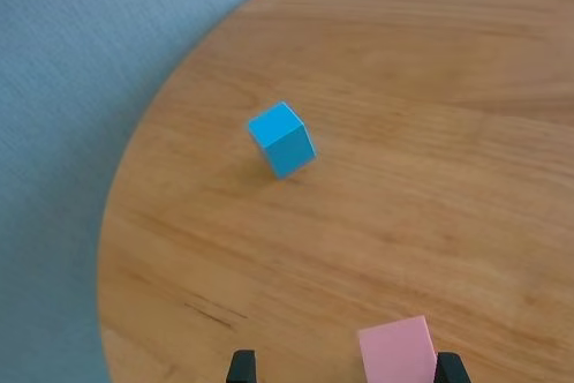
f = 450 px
Q: Planning a pinch grasp on the blue block at x=278, y=129: how wide is it, in centimeters? Round it. Write numbers in words.
A: three centimetres
Q: How much does the blue block at x=278, y=129 measure along its longest side, in centimeters? Round it. Write numbers in words.
A: four centimetres
Q: Which of these two is further from the camera: the pink block at x=398, y=352, the blue block at x=278, y=129?
A: the blue block
